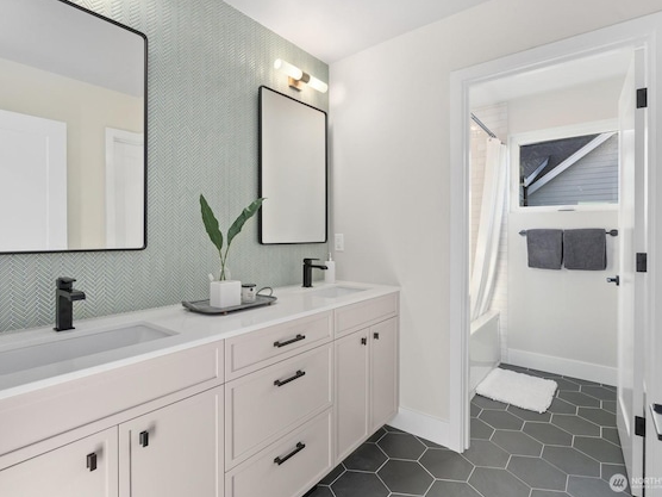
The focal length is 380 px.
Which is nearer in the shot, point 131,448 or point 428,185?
point 131,448

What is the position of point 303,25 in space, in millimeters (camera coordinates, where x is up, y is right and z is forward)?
(1321, -169, 2230)

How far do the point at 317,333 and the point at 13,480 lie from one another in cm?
112

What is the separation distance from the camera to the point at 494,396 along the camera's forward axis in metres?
2.84

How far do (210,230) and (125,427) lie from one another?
0.82 m

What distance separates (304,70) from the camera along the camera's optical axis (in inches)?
99.4

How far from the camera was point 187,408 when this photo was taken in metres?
1.19

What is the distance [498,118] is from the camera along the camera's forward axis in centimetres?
360

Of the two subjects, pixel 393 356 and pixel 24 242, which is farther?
pixel 393 356

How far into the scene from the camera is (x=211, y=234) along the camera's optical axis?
1.61 meters

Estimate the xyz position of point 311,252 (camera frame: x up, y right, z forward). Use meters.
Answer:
(-0.03, -0.14, 2.62)

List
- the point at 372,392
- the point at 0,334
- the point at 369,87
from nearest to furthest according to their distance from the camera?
the point at 0,334 < the point at 372,392 < the point at 369,87

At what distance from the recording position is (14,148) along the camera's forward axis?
1.26 m

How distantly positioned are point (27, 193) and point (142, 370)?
799 millimetres

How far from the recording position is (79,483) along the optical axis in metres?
0.95

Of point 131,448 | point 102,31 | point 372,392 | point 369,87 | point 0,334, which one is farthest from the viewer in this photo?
point 369,87

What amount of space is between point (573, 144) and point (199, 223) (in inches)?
125

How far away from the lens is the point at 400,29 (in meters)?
2.30

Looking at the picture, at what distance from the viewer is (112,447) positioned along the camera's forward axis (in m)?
1.01

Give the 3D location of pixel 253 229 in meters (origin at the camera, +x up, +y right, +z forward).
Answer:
(0.11, -0.46, 2.19)

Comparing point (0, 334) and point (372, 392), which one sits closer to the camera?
point (0, 334)

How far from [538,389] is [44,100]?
351cm

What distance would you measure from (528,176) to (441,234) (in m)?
1.80
